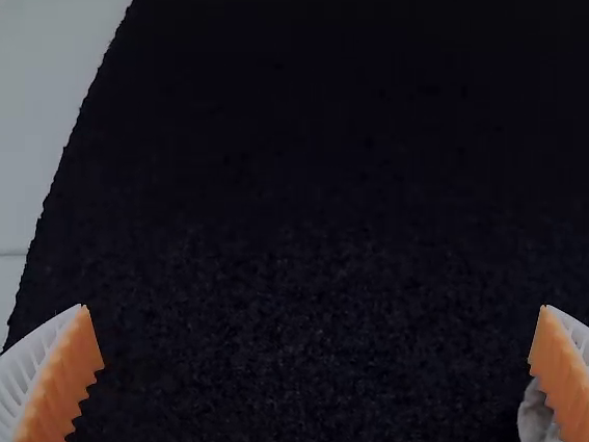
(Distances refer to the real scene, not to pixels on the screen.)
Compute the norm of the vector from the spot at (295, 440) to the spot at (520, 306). 0.112 meters
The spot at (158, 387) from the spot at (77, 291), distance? 0.067 meters
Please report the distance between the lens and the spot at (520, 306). 0.232 meters
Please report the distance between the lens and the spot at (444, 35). 0.350 meters
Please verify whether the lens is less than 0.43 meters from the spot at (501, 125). Yes
